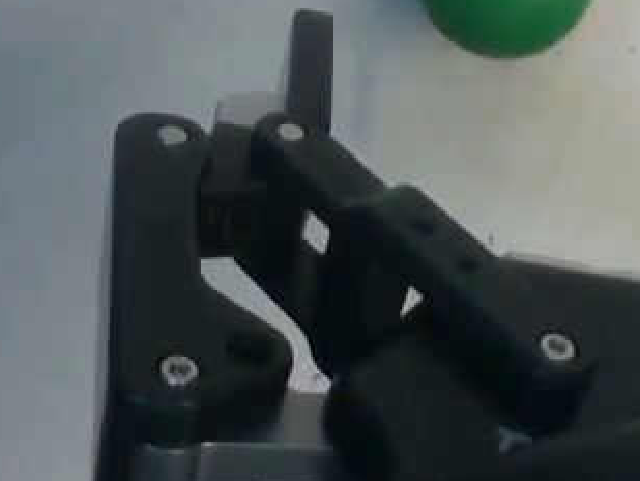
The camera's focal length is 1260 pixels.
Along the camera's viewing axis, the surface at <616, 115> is 35.6 centimetres out.
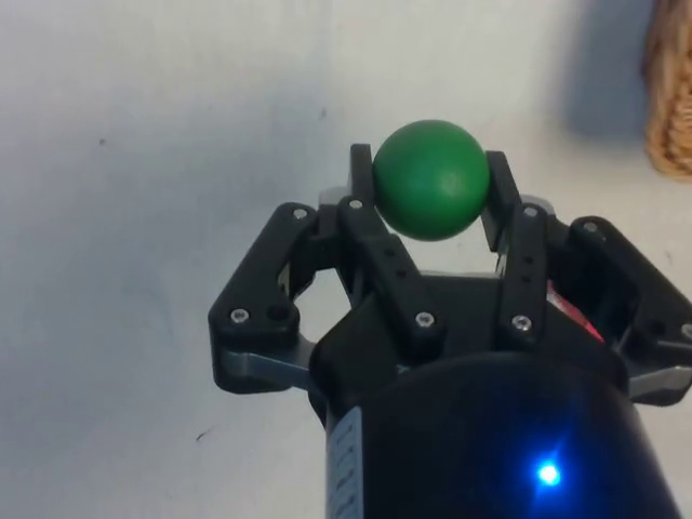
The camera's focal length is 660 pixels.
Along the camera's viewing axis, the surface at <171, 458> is 48.2 centimetres out.
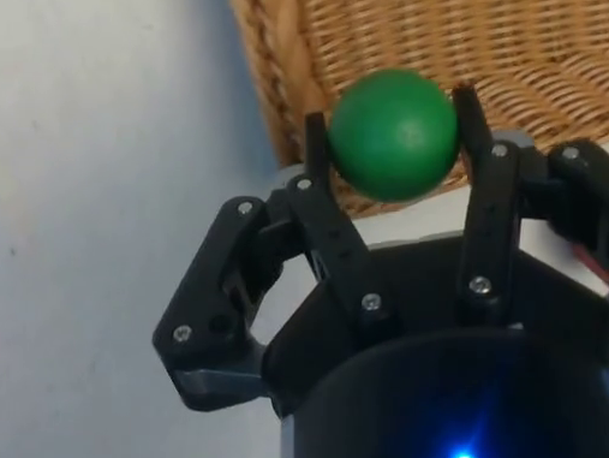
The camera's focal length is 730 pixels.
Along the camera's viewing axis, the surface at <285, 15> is 32.6 centimetres out.
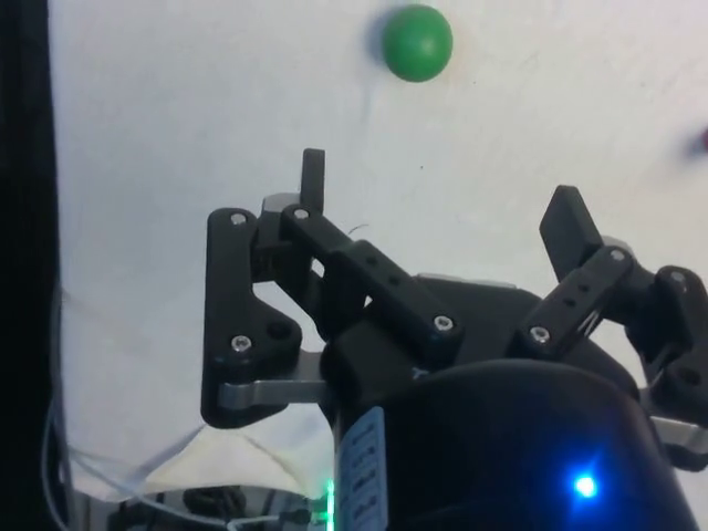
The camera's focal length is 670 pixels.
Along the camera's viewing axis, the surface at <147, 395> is 66.7 centimetres out.
